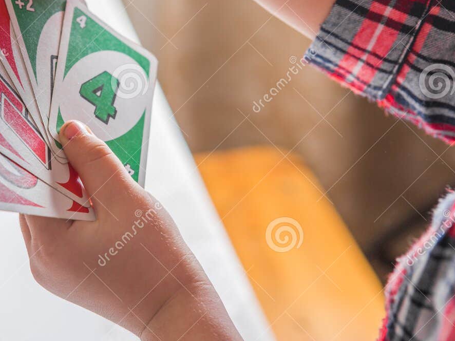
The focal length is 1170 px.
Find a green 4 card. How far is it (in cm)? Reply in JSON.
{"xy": [105, 87], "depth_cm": 61.7}
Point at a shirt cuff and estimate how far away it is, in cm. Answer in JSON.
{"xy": [378, 13], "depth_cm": 59.3}
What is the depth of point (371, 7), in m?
0.594
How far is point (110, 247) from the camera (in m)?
0.537
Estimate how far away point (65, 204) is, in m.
0.547
